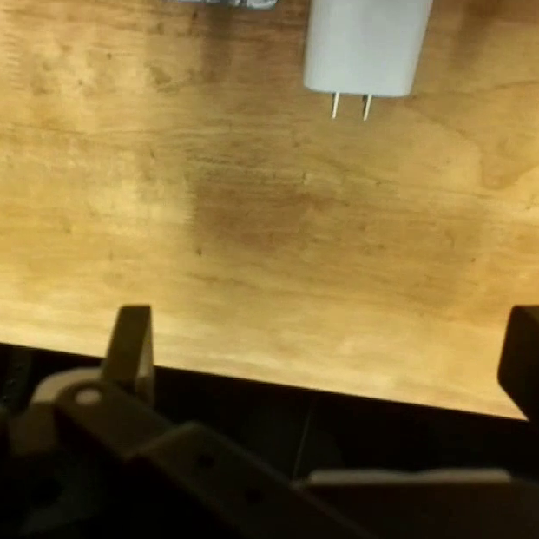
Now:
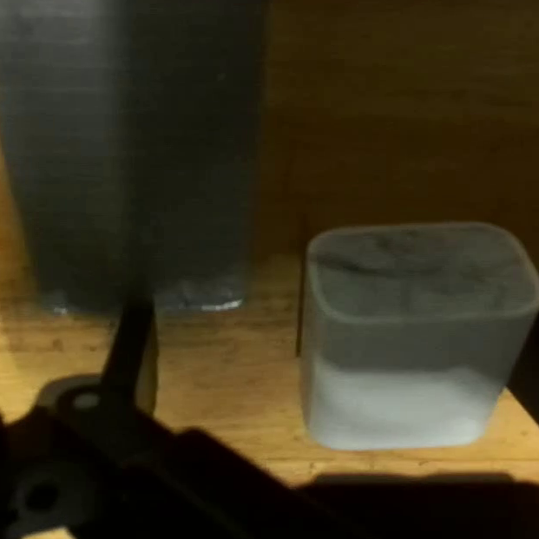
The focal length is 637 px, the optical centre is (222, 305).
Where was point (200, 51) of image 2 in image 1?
out of view
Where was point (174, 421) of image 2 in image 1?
[220, 113]
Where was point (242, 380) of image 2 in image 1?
[267, 78]
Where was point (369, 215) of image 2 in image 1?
out of view
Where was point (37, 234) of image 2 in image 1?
out of view
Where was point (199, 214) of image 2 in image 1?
out of view
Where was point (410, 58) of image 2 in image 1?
out of view
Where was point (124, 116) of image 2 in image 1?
out of view
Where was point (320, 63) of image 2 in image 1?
out of view
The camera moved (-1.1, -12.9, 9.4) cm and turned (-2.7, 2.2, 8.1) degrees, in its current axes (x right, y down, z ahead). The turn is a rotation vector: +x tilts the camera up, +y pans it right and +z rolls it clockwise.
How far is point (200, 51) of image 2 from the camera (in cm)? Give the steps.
In image 1: out of view, so can't triangulate
Depth by eye: about 10.6 cm
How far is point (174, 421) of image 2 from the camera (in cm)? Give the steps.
In image 1: (220, 113)
Lens distortion: small
With the camera's turn undone = (220, 113) rotated by (2.7, -2.2, -8.1) degrees = (166, 83)
Parallax in y = 83 - 421 = -338 px
Pixels from centre = 83 - 305 = -222 px
Depth = (focal length * move down - pixels from centre * move ahead) / parallax = (637 * (-12.9) - (-222) * 9.4) / (-338) = (-8217.3 - (-2086.8)) / (-338) = -6130.5 / (-338) = 18.1 cm
